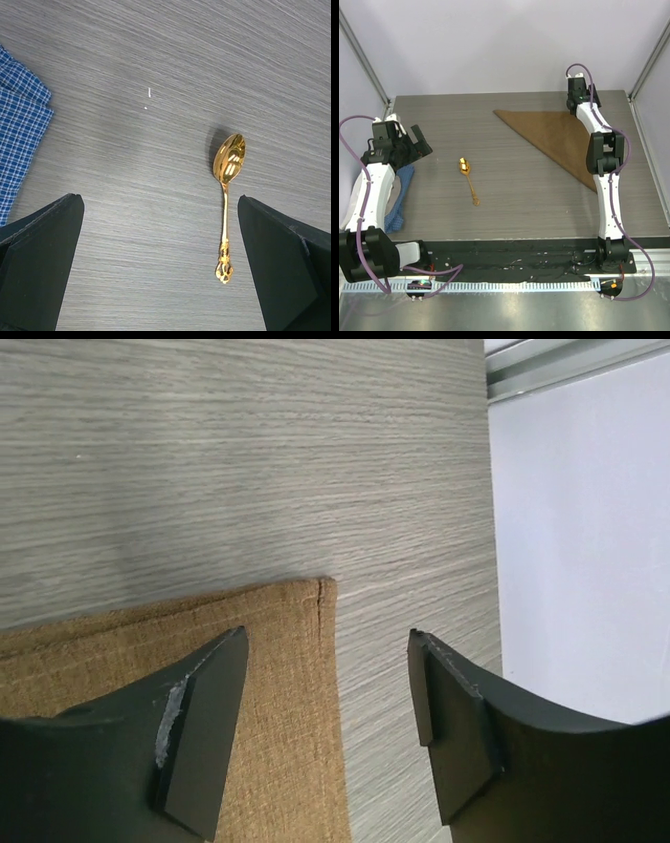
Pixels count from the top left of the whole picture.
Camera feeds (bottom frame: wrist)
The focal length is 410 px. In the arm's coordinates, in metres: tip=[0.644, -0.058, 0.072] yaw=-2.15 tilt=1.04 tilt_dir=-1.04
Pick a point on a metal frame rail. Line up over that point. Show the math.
Metal frame rail: pixel (565, 361)
Going straight down, the gripper lands at: (274, 631)
Gap right in the image: about 0.190 m
Gap up in the image: about 0.171 m
Image right, in the arm's axes = (cos(yaw), sin(yaw)) = (cos(-2.15), sin(-2.15)) = (-0.547, -0.837)
Image up, in the arm's axes = (-sin(yaw), cos(yaw)) = (0.837, -0.547)
Move = gap right * image right + gap up * image up = 0.190 * (-0.547, -0.837) + 0.171 * (0.837, -0.547) = (0.039, -0.253) m
Goal = tip + move = (0.644, -0.058) + (0.039, -0.253) = (0.683, -0.311) m
Distance to move = sqrt(0.039^2 + (-0.253)^2) = 0.256 m
Lined up before the move (within 0.02 m)? 0.256 >= 0.02, so no
